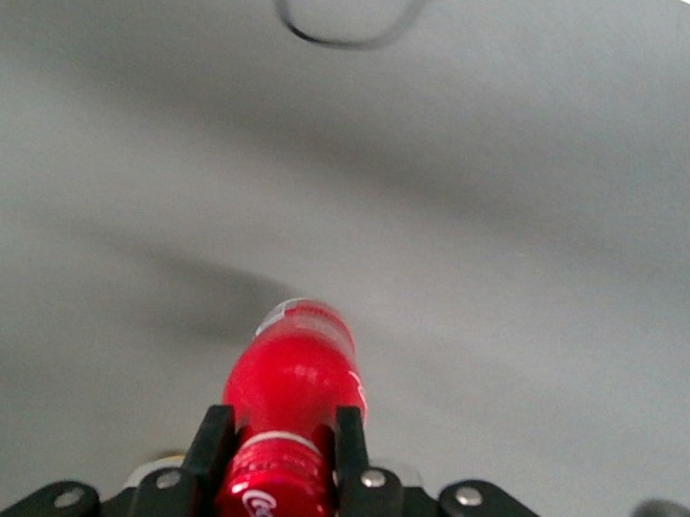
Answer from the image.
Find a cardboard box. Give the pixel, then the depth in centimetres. no cardboard box visible
Where in the image can you see the bottle? (293, 384)
Give the 3D distance separating the point at (458, 445) and the point at (659, 118). [centimetres] 28.5
Looking at this photo, what's the depth of the point at (131, 169)? [centimetres] 37.9
